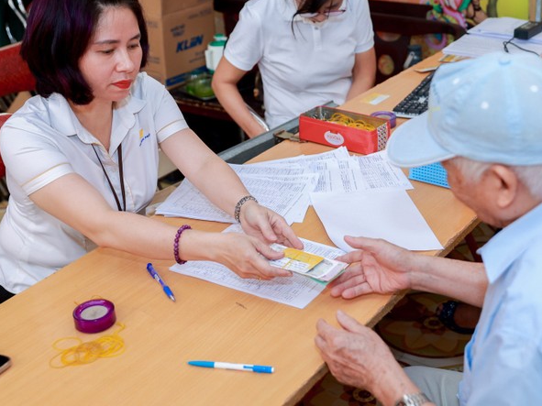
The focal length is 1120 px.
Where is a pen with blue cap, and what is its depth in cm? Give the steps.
Position in the image: (234, 366)
Endpoints: (189, 362), (273, 369)
Apparent size = √((273 − 189)² + (369 − 362)²) = 84 px
Actual size ≈ 14.2 cm
Depth = focal length × actual size / apparent size = 1120 × 14.2 / 84 = 189.3 cm
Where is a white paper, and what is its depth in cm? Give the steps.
Position in the image: (263, 289)
Endpoints: (170, 268), (324, 285)
Apparent size = √((324 − 170)² + (285 − 268)²) = 155 px
Actual size ≈ 29.0 cm
Depth = focal length × actual size / apparent size = 1120 × 29.0 / 155 = 209.5 cm
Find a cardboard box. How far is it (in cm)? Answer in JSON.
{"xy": [175, 22], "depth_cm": 414.8}
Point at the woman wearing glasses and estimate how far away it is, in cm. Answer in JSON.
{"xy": [301, 37], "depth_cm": 320.6}
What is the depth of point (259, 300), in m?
2.048
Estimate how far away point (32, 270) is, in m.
2.293
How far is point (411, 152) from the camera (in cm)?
175.6
